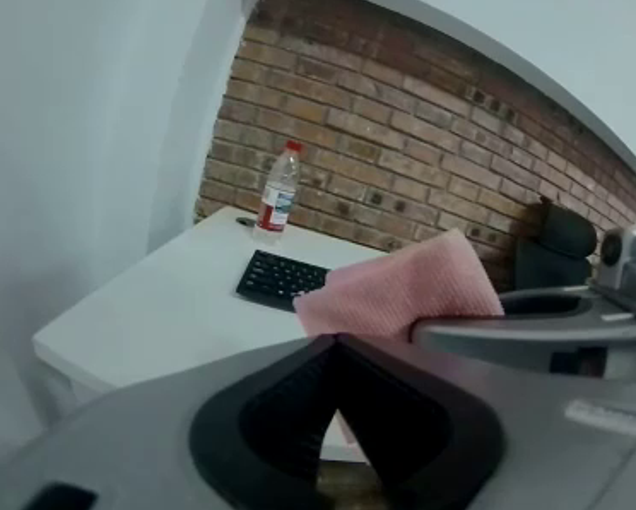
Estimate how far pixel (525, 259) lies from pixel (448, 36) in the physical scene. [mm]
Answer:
Approximately 722 mm
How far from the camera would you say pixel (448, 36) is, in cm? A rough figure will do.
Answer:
Approximately 55 cm
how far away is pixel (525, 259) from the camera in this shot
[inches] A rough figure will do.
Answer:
Approximately 26 in
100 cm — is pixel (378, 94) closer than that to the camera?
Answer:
Yep
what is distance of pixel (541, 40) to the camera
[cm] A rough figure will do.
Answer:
Approximately 42 cm
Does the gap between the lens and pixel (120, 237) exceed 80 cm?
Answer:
Nope
